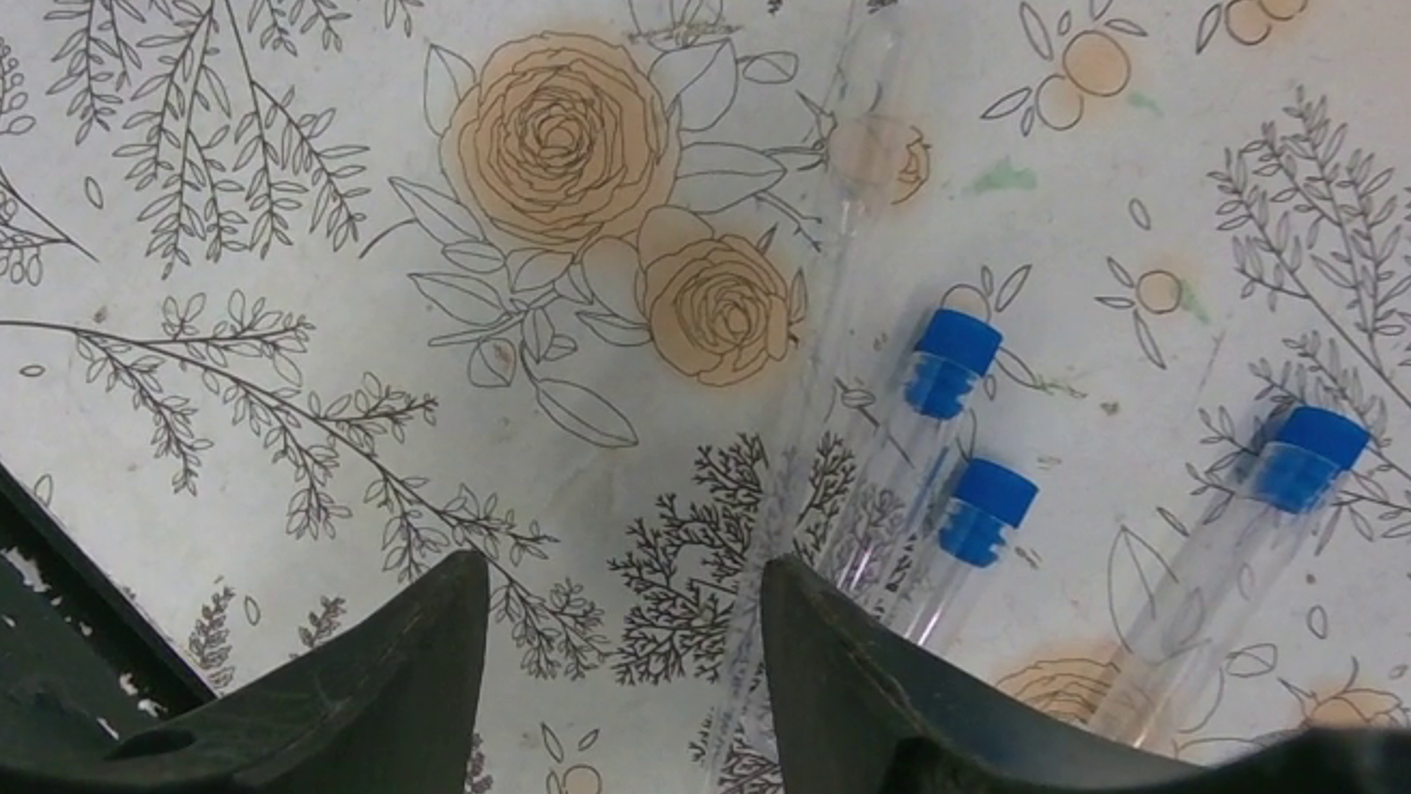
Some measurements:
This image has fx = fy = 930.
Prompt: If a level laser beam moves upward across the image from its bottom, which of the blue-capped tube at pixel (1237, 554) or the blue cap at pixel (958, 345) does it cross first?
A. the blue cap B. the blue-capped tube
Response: B. the blue-capped tube

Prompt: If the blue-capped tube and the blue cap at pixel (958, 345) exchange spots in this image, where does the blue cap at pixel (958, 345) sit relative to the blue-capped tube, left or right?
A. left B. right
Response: B. right

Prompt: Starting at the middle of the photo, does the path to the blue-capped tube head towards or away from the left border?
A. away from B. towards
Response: A. away from

